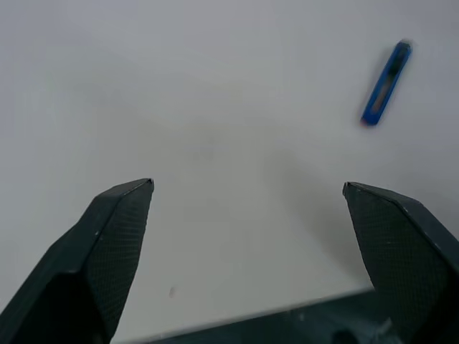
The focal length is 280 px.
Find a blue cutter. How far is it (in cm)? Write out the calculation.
Pixel: (386, 94)
Endpoints: (378, 79), (394, 87)
Apparent span = sqrt((394 - 378)**2 + (87 - 79)**2) = 18 px
Real span ~ 1.4 cm
Depth = focal length * real span / apparent span = 280 * 1.4 / 18 = 21.8 cm
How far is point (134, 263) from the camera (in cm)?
8.4
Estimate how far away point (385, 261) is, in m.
0.076
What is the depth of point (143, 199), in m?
0.092
